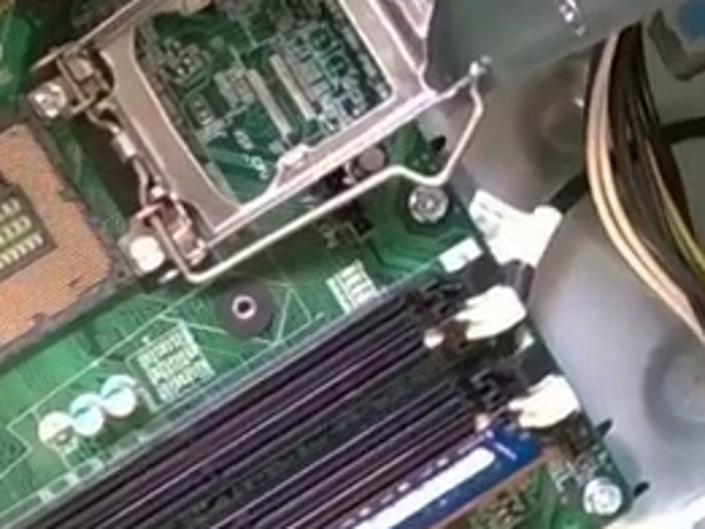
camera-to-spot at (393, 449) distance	216mm
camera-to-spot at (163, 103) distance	209mm
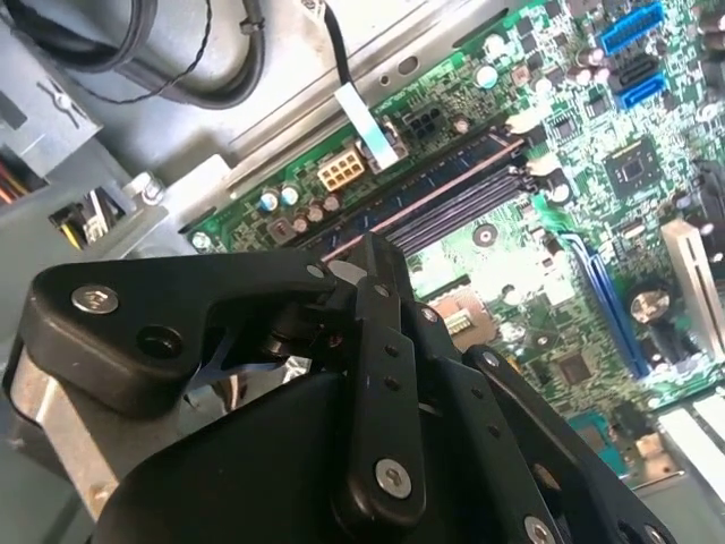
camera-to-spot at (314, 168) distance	202mm
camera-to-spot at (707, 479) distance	234mm
